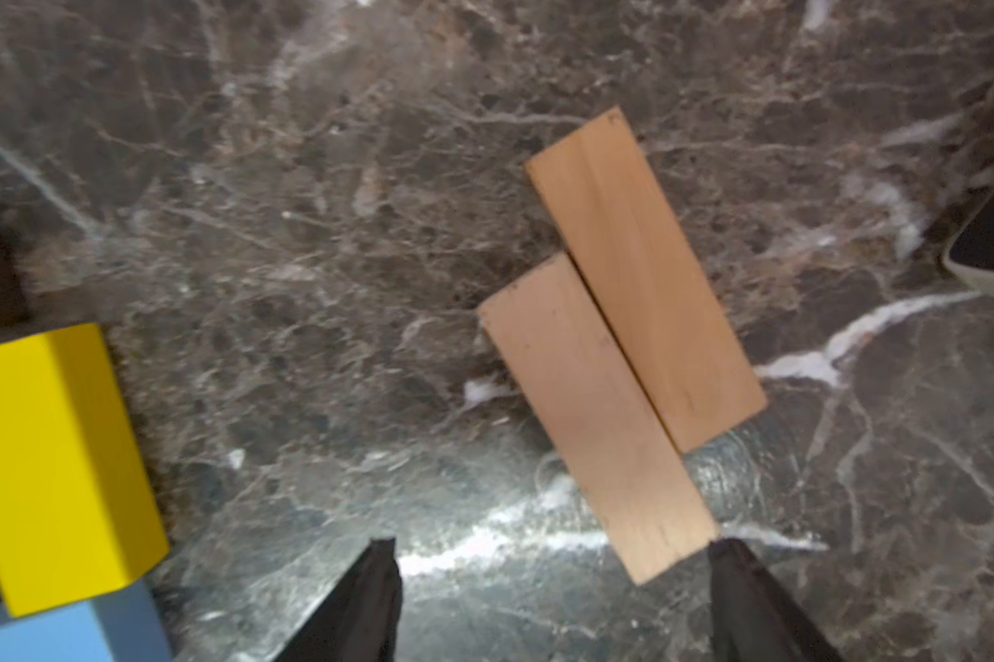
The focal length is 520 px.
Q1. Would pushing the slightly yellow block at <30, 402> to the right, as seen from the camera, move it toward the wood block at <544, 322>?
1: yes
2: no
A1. 1

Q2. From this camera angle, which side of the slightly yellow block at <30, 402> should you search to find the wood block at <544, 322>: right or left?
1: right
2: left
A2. 1

